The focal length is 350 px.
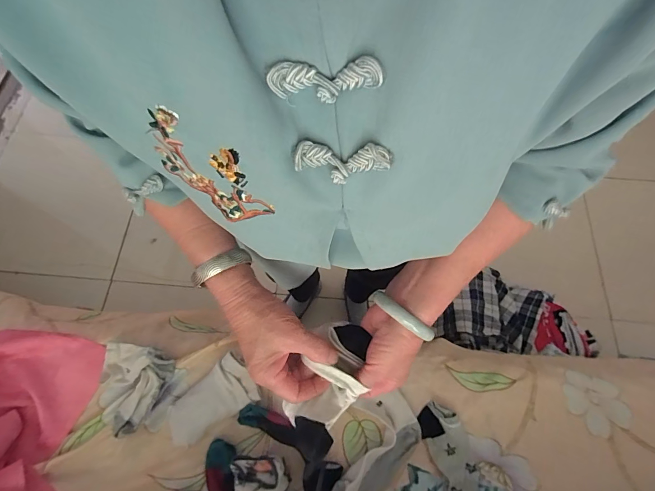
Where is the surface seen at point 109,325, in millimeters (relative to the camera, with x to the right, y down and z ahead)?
(-426, 156, 693)

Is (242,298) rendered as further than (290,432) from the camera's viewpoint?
No

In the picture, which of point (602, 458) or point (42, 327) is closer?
point (602, 458)

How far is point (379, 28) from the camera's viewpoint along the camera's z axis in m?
0.150

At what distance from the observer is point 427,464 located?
59.7 centimetres

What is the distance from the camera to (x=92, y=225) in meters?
1.441

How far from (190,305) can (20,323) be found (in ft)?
1.818

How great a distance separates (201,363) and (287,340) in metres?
0.389

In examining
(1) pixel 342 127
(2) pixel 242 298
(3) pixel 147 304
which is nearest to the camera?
(1) pixel 342 127

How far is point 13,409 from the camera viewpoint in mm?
600

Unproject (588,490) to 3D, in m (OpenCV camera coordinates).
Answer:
(0.423, 0.397, 0.574)

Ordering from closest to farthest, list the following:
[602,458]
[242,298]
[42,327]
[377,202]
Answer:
[377,202] < [242,298] < [602,458] < [42,327]

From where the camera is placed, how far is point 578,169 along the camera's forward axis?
0.950ft

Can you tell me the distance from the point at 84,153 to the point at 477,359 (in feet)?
5.403

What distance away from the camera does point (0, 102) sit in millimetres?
1445

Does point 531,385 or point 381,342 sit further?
point 531,385

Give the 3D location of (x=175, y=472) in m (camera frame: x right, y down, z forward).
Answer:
(-0.252, 0.377, 0.589)

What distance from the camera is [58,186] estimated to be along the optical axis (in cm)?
144.0

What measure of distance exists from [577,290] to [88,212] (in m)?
1.932

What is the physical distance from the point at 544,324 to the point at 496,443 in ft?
2.030

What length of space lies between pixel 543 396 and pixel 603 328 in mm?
791

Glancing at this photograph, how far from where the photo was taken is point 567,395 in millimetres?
650

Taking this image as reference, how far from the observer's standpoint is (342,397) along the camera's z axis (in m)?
0.359
